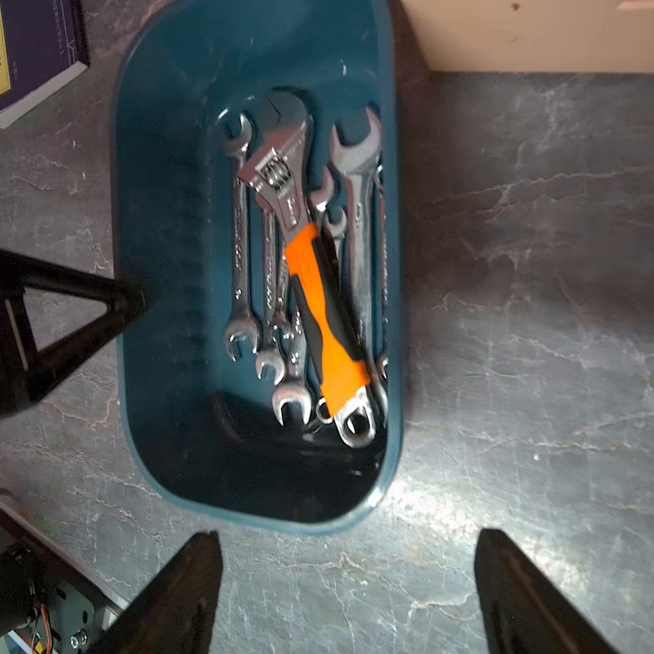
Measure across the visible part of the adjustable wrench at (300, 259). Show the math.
Physical size ≈ 20.2 cm
Endpoints: (264, 102), (343, 441)
Apparent size = √((343 − 264)² + (441 − 102)²) = 348 px
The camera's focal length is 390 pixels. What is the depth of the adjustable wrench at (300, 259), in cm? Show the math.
Depth = focal length × physical size / apparent size = 390 × 20.2 / 348 = 22.6 cm
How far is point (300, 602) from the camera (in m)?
0.255
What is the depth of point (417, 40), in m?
0.187
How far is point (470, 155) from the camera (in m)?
0.206
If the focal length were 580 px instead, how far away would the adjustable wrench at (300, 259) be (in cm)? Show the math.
Depth = focal length × physical size / apparent size = 580 × 20.2 / 348 = 33.7 cm
